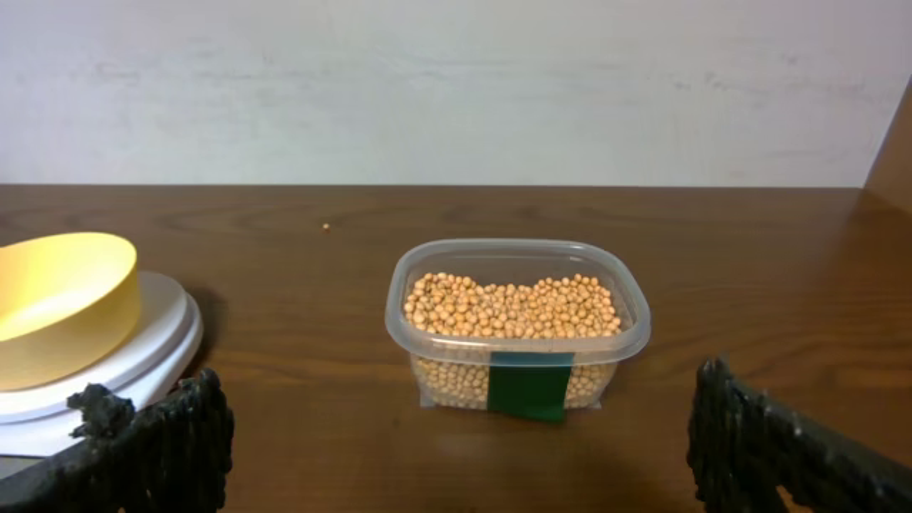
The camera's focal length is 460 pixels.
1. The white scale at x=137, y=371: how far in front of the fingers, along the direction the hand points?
Approx. 15.1 cm.
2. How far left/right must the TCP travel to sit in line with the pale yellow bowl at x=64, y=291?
Around 27.5 cm to the left.
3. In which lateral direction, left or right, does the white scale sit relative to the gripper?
Left, that's it.
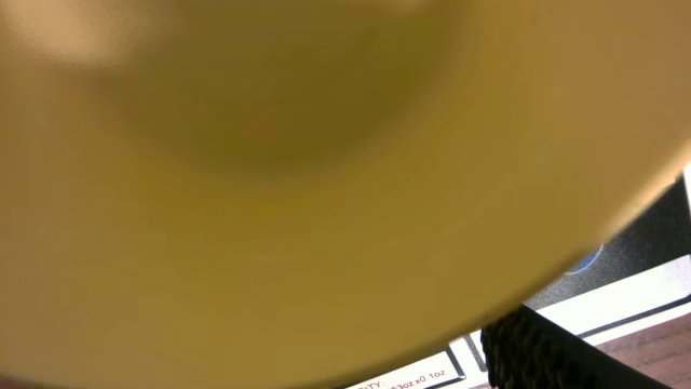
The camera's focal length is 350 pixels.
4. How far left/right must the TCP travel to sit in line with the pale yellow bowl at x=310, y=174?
Around 0.6 cm to the left.
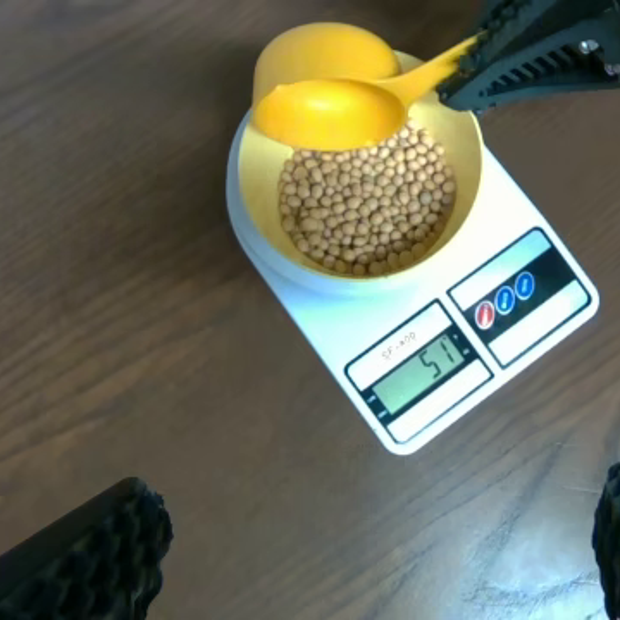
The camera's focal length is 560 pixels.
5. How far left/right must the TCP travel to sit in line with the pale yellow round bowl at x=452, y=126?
Around 3.7 cm to the right.
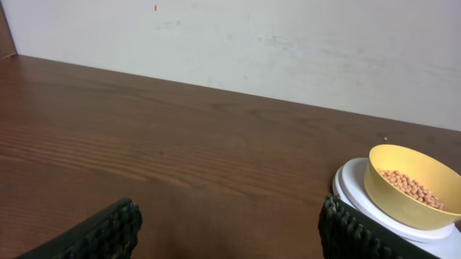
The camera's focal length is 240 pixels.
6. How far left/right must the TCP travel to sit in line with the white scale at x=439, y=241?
Around 25.0 cm to the right.
